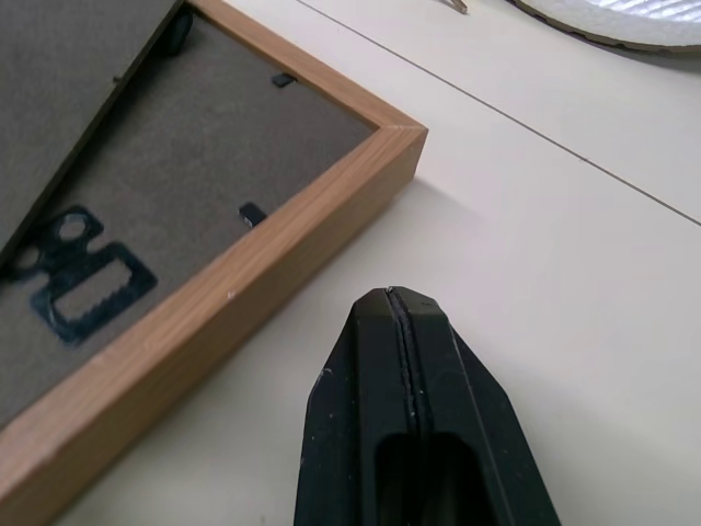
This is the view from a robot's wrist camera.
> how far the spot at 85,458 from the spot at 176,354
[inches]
about 1.0 in
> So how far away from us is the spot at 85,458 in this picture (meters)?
about 0.079 m
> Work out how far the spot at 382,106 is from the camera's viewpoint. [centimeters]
about 12.8 cm
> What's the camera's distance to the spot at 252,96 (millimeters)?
about 130 mm
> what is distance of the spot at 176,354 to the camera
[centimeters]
about 8.3 cm
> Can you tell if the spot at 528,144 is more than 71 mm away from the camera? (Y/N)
Y
